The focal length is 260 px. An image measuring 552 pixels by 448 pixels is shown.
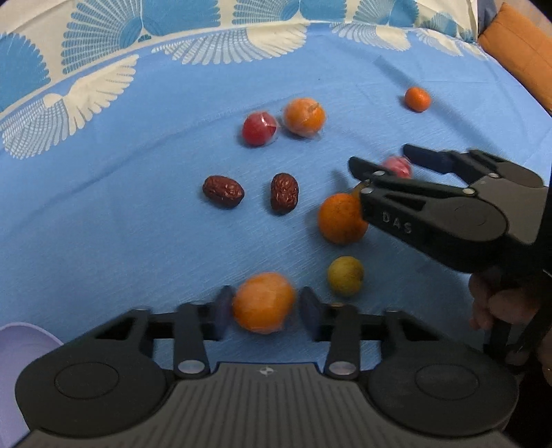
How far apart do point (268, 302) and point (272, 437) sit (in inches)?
3.70

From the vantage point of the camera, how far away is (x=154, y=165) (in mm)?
211

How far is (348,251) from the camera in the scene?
0.179 meters

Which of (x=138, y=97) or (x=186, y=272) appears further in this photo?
(x=138, y=97)

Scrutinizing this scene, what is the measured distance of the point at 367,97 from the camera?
0.895 ft

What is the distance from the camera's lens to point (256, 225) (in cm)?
18.8

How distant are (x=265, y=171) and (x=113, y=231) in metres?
0.136

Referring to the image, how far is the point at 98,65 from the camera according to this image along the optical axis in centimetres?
27.3

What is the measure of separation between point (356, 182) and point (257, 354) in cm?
15.8

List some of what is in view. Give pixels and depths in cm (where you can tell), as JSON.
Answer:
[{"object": "wrapped red fruit", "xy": [259, 129], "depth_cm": 21.3}, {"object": "small tangerine", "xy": [417, 99], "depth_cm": 26.0}, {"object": "yellow fruit", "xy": [345, 276], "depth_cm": 15.5}, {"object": "blurred orange", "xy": [264, 302], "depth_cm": 13.2}, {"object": "orange cushion", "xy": [518, 45]}]

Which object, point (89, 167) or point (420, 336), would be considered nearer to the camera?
point (420, 336)

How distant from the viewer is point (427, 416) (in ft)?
0.119

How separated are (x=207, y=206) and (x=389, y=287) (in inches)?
5.87

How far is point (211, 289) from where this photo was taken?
0.540 feet

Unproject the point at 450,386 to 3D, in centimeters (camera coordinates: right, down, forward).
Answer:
(4.6, 3.9, 4.3)

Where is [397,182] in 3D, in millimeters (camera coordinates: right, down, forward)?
(76, -28, 137)

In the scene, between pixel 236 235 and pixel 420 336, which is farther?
pixel 236 235

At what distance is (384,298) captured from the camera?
162 mm
